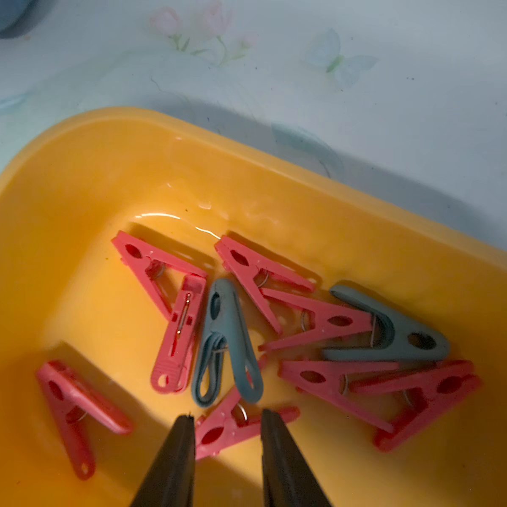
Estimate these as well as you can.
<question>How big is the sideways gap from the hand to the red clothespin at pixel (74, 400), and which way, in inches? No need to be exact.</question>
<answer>Left by 3 in</answer>
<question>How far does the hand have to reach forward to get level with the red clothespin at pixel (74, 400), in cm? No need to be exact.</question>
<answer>Around 4 cm</answer>
